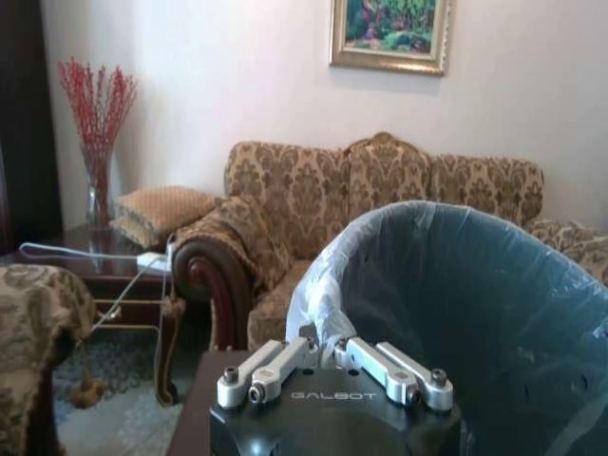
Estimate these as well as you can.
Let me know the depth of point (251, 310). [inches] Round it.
Roughly 54 inches from the viewpoint.
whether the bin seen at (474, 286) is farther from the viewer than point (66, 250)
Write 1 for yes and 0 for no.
0
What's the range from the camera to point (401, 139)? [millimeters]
Roughly 2228 millimeters from the viewpoint.
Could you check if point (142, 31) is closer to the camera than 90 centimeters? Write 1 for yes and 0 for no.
0
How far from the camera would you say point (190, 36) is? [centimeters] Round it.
Roughly 203 centimeters.
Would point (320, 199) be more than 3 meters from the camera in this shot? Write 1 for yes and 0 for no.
0
